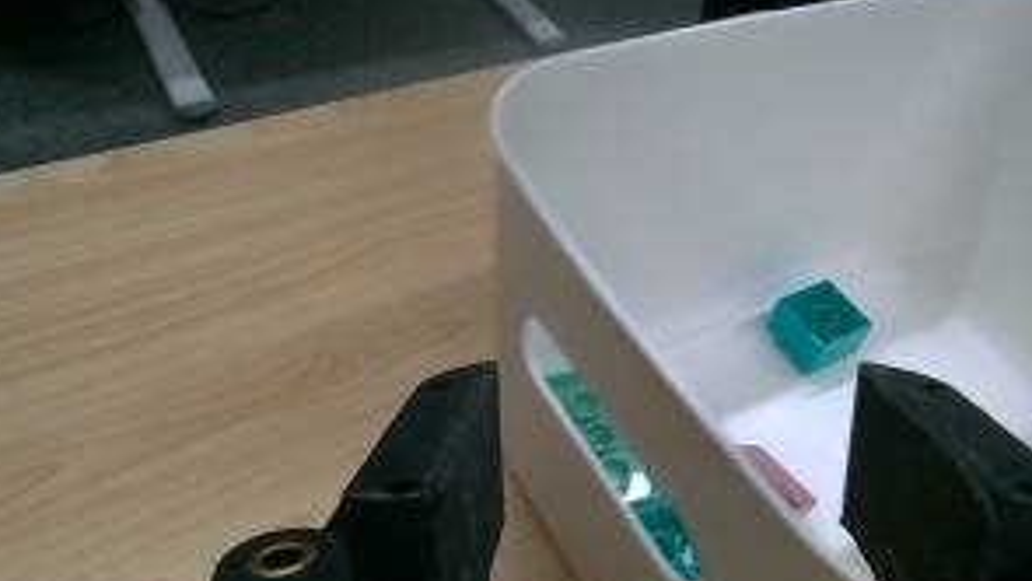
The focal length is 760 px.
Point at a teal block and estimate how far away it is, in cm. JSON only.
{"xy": [820, 323], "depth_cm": 33.1}
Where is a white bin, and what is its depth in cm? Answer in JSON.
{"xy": [757, 155], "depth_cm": 28.7}
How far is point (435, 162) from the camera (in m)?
0.402
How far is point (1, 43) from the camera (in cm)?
144.1
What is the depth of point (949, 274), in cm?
37.2
